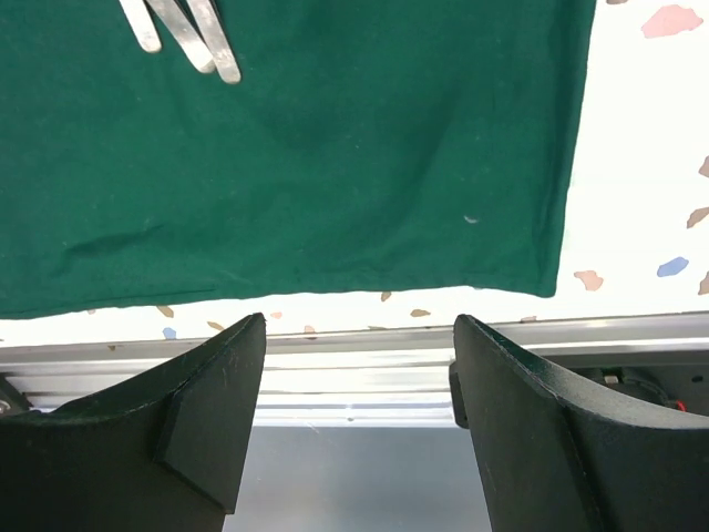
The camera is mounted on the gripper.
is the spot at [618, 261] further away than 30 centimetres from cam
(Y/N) N.
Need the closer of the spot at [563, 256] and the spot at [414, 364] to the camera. spot at [563, 256]
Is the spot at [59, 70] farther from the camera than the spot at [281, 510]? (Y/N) N.
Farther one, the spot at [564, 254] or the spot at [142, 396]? spot at [564, 254]
